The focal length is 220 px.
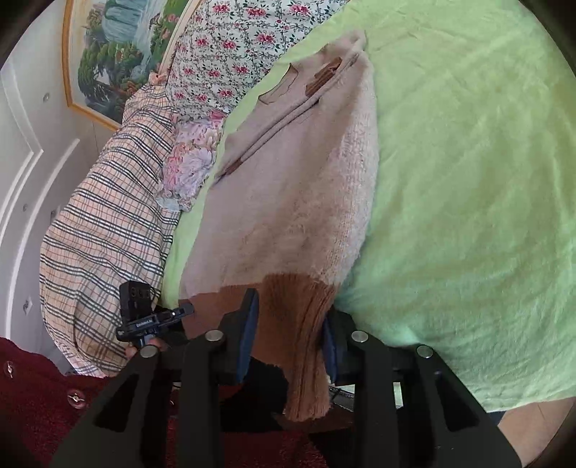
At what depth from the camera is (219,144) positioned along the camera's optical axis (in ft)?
2.594

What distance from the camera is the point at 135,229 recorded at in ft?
2.187

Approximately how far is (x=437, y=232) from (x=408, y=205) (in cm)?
2.4

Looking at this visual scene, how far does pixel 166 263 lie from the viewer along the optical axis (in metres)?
0.730

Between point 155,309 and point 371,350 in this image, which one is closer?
point 371,350

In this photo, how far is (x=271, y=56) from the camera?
51.9 centimetres

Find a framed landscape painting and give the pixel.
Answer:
(118, 50)

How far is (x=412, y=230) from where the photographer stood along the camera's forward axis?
92mm

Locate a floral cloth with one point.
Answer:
[230, 47]

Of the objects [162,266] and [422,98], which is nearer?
[422,98]

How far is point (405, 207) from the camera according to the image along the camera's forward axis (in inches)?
3.98

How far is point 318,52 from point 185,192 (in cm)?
67.4

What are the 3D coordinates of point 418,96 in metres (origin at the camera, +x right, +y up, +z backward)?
(0.098, 0.104, -0.117)

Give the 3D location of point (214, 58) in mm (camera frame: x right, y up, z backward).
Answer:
(-241, 604, -534)

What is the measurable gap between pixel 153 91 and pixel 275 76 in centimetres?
70.7

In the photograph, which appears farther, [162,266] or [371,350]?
[162,266]

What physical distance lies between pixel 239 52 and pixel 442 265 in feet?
2.489

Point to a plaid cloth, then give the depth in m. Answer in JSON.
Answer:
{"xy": [104, 230], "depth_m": 0.590}

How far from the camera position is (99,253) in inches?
21.36

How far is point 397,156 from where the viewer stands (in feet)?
0.393
